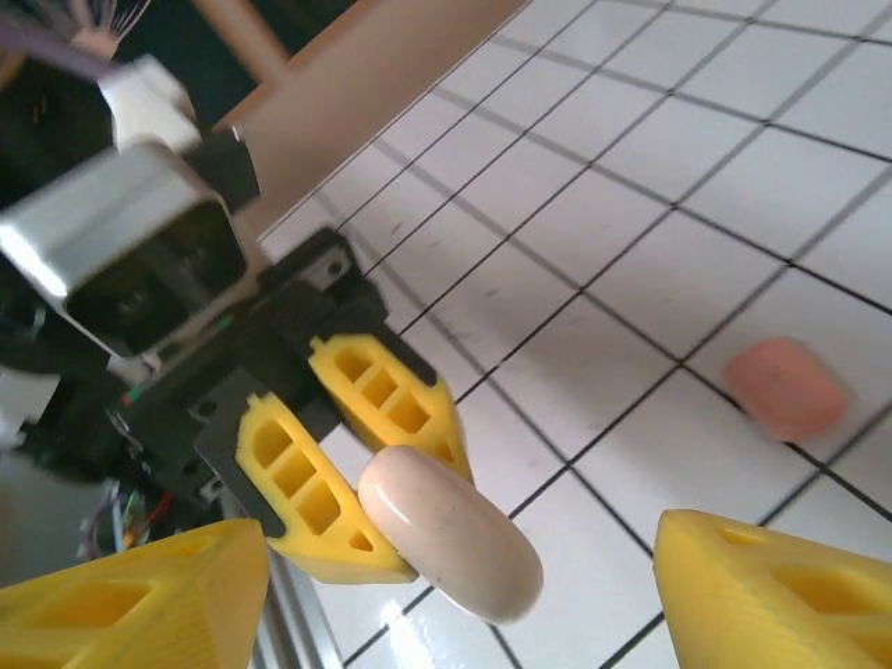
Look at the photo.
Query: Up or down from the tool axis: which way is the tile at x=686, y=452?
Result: down
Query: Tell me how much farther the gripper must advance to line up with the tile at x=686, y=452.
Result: 20.0 cm
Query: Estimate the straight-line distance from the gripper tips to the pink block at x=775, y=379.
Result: 28.8 cm
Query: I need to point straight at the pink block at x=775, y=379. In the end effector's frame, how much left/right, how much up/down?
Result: right 18.6 cm / down 8.7 cm
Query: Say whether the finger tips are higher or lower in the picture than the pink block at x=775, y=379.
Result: lower
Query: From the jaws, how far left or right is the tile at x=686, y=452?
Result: right 14.3 cm
